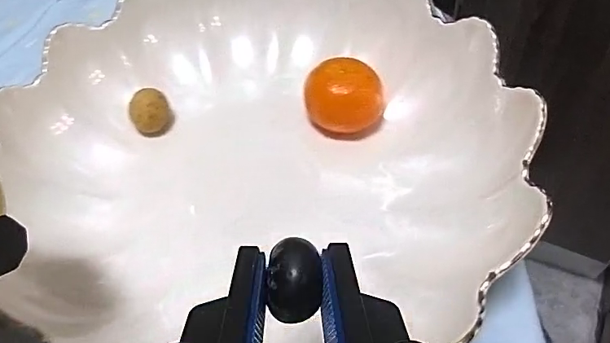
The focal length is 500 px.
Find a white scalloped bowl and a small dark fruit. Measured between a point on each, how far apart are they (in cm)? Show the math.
White scalloped bowl: at (136, 226), depth ≈ 25.7 cm
Small dark fruit: at (294, 278), depth ≈ 10.8 cm
Difference in the image plane ≈ 8.6 cm
Depth difference = 25.7 - 10.8 = 14.9 cm
Distance = √(difference in the image plane² + depth difference²) = √(8.6² + 14.9²) = 17.2 cm
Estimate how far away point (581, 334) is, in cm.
63.8
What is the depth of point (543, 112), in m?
0.206
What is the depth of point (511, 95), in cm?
22.9
